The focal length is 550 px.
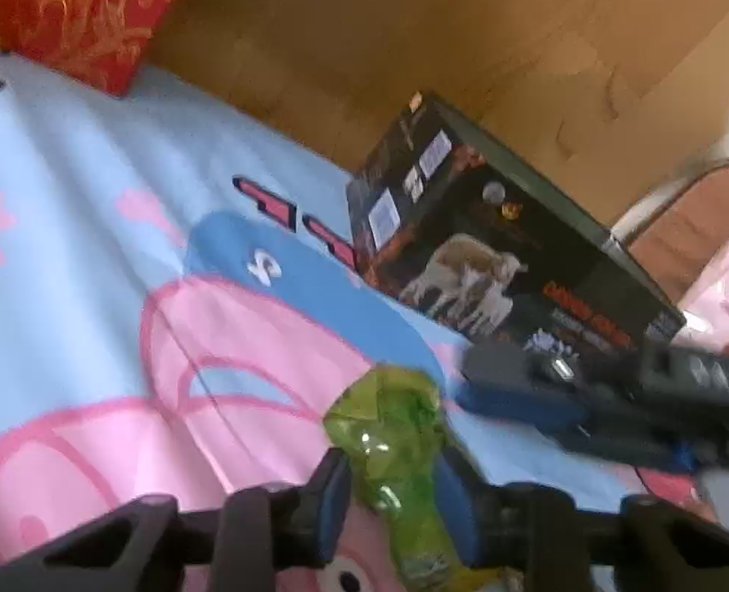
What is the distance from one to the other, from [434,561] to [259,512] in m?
0.07

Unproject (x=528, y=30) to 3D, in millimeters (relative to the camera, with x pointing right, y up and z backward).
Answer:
(114, 194, -352)

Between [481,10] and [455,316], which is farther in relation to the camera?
[481,10]

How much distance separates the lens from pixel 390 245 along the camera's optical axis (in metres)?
0.26

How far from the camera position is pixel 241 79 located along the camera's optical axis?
356 millimetres

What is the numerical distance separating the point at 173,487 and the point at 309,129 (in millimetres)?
310

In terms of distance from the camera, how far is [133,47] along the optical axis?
0.793 feet

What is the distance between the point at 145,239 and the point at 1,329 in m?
0.07

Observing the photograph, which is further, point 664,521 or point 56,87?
point 56,87

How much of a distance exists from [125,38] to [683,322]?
0.35m

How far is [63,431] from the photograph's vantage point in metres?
0.12

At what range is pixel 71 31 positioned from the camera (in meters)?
0.23

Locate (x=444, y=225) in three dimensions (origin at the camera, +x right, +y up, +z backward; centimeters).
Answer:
(3.6, 3.2, -24.7)

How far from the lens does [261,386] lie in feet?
0.56

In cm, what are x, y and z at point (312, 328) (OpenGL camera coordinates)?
(-2.0, -1.2, -20.8)

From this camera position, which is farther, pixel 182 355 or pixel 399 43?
pixel 399 43

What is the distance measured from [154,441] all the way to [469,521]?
0.08 m

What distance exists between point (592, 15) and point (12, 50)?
37.5 centimetres

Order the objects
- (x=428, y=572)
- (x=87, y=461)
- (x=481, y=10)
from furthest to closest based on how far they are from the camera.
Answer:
(x=481, y=10) → (x=428, y=572) → (x=87, y=461)

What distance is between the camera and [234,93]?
1.182ft

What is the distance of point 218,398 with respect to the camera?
15.5 cm

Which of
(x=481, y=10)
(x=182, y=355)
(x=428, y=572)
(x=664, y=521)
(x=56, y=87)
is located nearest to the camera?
(x=664, y=521)

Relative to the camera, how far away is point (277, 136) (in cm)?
33.5
